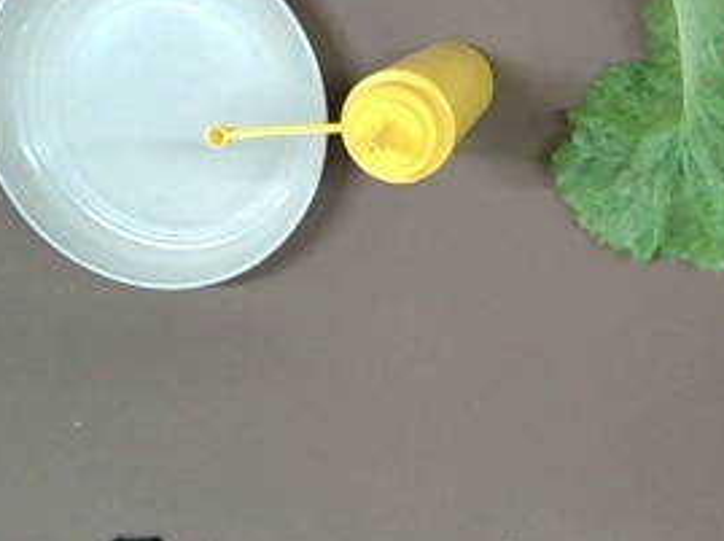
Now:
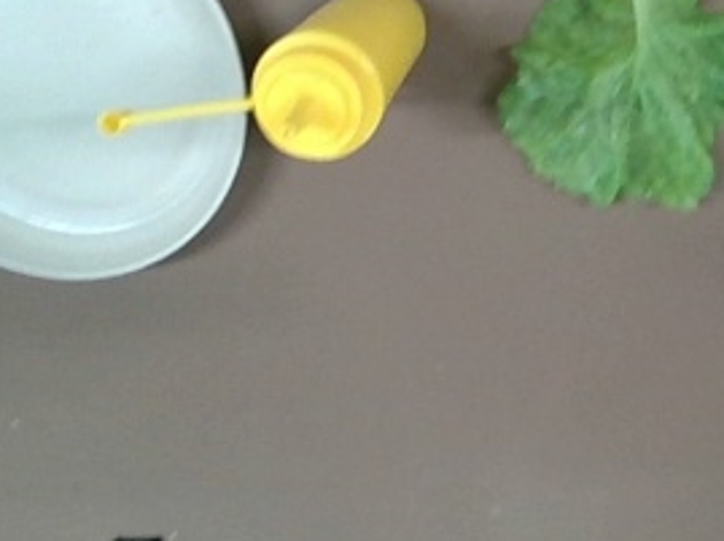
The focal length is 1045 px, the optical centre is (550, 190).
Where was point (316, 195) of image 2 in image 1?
[380, 232]
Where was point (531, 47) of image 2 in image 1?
[587, 110]
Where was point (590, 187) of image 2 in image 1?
[631, 243]
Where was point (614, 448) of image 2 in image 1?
[634, 498]
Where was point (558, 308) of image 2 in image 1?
[591, 357]
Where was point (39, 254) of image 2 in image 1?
[124, 263]
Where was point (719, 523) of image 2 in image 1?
out of view
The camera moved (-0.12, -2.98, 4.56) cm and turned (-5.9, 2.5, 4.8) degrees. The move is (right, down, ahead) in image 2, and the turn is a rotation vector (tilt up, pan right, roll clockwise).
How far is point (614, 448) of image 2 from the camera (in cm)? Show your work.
In image 1: (634, 498)
Lens distortion: small
Without the rotation = (634, 498) rotated by (5.9, -2.5, -4.8) degrees = (607, 378)
Disparity in y = 378 − 448 = -70 px
Pixels from centre = 378 − 190 = 188 px
Depth = (focal length × move down − pixels from centre × move ahead) / disparity = (1045 × (-2.98) − 188 × 4.56) / (-70) = (-3114.1 − 857.28) / (-70) = -3971.38 / (-70) = 56.7 cm
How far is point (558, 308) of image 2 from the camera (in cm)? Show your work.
In image 1: (591, 357)
Lens distortion: small
Without the rotation = (591, 357) rotated by (5.9, -2.5, -4.8) degrees = (554, 246)
Disparity in y = 246 − 308 = -62 px
Pixels from centre = 246 − 190 = 56 px
Depth = (focal length × move down − pixels from centre × move ahead) / disparity = (1045 × (-2.98) − 56 × 4.56) / (-62) = (-3114.1 − 255.36) / (-62) = -3369.46 / (-62) = 54.3 cm
